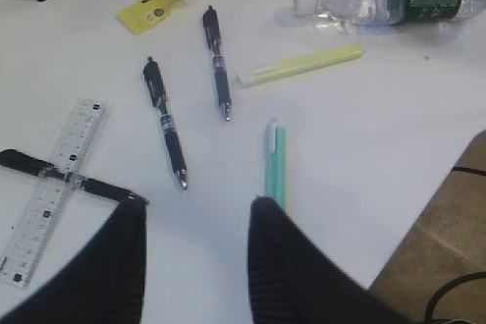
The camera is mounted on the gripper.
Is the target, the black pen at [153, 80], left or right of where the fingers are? left
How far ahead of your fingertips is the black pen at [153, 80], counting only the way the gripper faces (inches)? 13.1
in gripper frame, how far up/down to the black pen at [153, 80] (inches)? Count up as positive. -2.7
